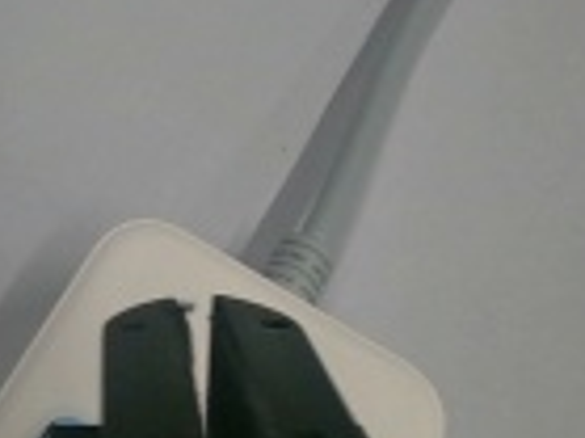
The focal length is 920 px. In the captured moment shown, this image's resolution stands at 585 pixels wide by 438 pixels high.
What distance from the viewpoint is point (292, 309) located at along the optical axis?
0.542ft

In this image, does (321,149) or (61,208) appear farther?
(321,149)

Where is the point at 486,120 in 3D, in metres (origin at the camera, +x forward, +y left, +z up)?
(0.239, -0.045, 0.023)

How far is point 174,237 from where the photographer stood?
0.163 m

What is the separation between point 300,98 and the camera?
0.736 feet

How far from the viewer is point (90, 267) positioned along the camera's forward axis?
156 millimetres

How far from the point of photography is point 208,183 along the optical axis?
0.674 ft

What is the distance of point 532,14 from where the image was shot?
0.853ft

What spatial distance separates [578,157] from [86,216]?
0.124 meters

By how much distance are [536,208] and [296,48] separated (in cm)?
6.8

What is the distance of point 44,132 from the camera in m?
0.197

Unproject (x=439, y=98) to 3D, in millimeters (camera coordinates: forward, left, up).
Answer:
(238, -34, 29)

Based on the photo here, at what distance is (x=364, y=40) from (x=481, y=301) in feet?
0.232

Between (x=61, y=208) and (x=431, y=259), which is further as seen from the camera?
(x=431, y=259)

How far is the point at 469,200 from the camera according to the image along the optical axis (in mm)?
227

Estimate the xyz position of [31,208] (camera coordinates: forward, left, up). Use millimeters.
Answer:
(188, 55, 3)

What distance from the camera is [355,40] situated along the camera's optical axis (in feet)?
0.779

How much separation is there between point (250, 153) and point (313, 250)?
2.7cm

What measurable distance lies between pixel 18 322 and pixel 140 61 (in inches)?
2.78

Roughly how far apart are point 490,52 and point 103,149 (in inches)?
4.15
